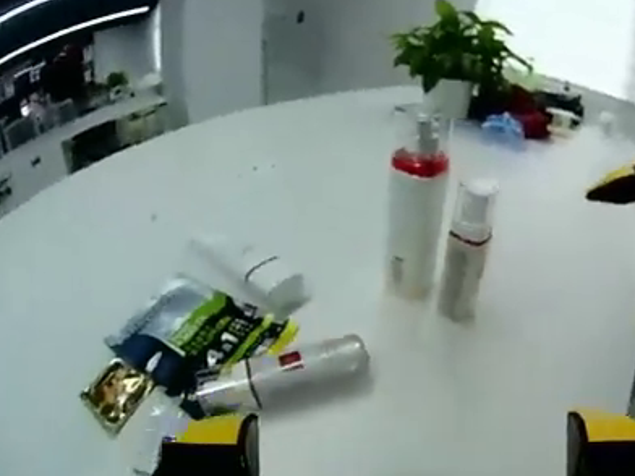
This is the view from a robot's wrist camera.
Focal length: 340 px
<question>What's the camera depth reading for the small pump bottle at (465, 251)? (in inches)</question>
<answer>9.1</answer>
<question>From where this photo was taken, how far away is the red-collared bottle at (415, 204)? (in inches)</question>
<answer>9.9</answer>
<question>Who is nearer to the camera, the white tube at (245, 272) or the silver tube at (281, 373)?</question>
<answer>silver tube</answer>
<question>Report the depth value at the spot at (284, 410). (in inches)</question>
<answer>8.5</answer>
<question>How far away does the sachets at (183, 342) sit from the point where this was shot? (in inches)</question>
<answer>10.6</answer>
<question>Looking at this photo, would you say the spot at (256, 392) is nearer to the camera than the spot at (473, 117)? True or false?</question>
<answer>True</answer>
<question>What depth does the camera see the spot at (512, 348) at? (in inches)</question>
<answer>9.3</answer>
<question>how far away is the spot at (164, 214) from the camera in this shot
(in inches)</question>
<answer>19.2</answer>
